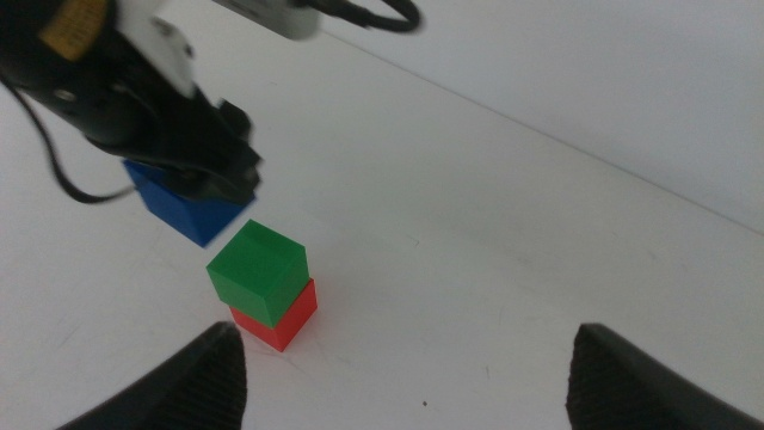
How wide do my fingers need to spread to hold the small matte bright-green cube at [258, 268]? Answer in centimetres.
My estimate is 6.4 centimetres.
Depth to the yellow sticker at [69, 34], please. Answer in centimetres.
Roughly 18.5 centimetres from the viewpoint.
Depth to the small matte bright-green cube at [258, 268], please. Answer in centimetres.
Its depth is about 38.7 centimetres.
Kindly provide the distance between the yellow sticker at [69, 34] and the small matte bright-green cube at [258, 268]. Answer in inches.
They're about 8.9 inches apart.
